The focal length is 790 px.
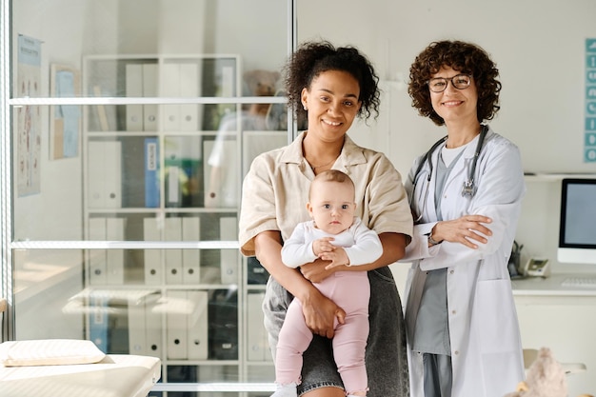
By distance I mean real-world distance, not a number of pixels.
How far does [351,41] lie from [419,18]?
38cm

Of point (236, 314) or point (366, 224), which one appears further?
point (236, 314)

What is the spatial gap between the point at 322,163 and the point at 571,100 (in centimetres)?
248

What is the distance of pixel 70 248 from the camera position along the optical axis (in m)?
3.54

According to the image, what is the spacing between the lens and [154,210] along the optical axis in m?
3.58

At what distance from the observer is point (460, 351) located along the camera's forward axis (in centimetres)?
229

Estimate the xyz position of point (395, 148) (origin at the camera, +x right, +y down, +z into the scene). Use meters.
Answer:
(0.53, -0.27, 4.27)

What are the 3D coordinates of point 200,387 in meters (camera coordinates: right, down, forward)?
(-0.45, 0.86, 3.60)

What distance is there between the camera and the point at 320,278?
2059 mm

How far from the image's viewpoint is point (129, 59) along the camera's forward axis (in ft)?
11.7

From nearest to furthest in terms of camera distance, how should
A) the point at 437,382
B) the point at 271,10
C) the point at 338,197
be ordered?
1. the point at 338,197
2. the point at 437,382
3. the point at 271,10

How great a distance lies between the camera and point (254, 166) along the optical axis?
228 centimetres

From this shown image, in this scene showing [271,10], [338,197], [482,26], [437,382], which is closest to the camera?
[338,197]

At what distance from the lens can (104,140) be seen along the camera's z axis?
11.7 feet

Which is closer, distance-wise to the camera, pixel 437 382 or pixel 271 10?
pixel 437 382

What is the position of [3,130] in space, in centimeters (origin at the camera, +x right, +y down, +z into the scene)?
(-130, -30, 347)

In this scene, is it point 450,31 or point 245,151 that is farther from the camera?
point 450,31

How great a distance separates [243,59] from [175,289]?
1.10 m

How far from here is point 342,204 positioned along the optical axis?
2049 millimetres

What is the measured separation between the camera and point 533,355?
3576mm

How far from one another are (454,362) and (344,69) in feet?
2.97

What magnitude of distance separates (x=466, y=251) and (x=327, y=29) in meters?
2.30

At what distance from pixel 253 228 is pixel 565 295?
7.01ft
